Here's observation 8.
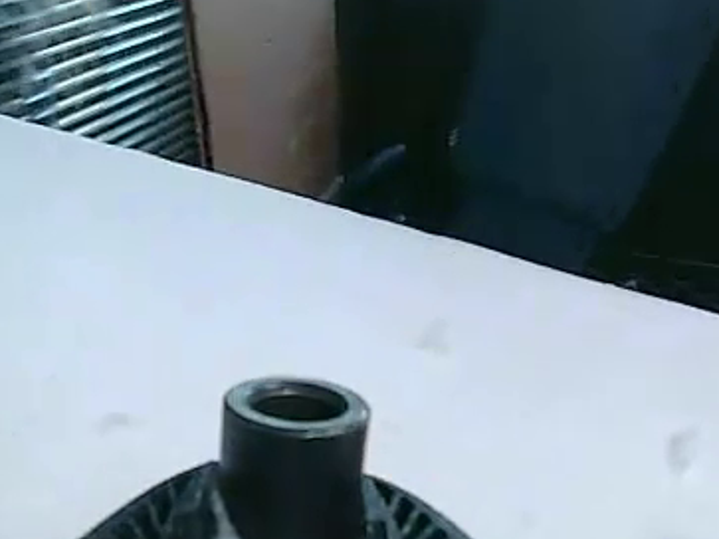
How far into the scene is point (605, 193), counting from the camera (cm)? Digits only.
47.8

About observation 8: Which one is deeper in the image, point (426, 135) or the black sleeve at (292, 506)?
point (426, 135)

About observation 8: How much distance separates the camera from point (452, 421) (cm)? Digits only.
34.7

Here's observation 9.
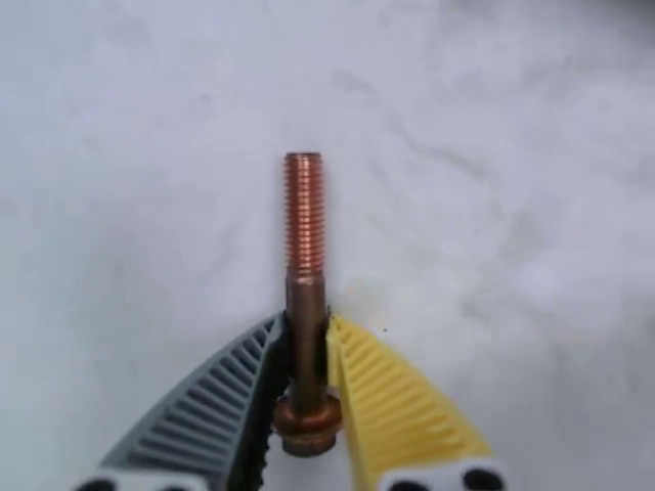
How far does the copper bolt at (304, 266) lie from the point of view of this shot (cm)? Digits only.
11.5

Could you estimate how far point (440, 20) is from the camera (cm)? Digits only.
10.3

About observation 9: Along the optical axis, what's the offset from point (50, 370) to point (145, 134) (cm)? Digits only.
-2.5

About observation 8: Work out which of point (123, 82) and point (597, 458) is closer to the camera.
point (597, 458)

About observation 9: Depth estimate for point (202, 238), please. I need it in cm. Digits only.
12.6

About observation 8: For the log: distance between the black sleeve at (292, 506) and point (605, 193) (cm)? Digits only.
39.6

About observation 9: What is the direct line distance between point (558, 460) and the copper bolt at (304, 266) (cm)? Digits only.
9.0

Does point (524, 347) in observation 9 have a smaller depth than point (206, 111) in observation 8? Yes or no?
Yes.

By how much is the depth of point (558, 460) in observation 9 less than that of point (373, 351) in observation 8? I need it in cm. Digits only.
25.5

